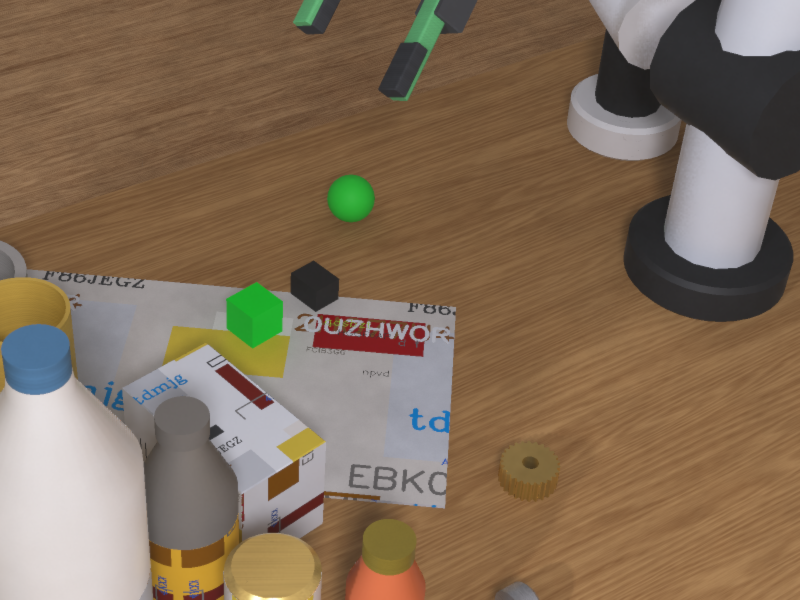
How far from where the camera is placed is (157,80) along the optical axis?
9.587 ft

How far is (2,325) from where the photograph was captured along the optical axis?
1.083 meters

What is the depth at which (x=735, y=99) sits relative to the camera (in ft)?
3.552

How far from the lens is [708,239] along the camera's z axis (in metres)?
1.184

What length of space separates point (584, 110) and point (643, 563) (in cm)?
49.4

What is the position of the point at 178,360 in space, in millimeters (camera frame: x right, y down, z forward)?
(-148, 40, 1012)

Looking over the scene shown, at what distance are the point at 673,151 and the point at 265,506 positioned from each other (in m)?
0.606

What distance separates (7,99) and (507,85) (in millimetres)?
1632

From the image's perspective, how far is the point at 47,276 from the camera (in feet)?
3.911

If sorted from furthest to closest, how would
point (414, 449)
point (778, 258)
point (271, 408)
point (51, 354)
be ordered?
1. point (778, 258)
2. point (414, 449)
3. point (271, 408)
4. point (51, 354)

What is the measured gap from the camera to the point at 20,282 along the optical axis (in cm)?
106.5

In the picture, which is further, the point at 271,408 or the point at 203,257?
the point at 203,257

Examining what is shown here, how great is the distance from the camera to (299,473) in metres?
0.961

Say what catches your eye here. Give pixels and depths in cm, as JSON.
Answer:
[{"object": "gear", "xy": [529, 471], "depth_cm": 104.3}, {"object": "cube", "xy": [254, 315], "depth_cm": 112.6}]

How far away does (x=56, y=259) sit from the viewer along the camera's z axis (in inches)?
47.73

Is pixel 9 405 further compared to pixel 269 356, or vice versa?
pixel 269 356

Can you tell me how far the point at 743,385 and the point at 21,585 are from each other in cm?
61.8

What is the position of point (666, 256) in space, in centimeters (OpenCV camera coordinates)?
(21.2, -3.5, 120.7)
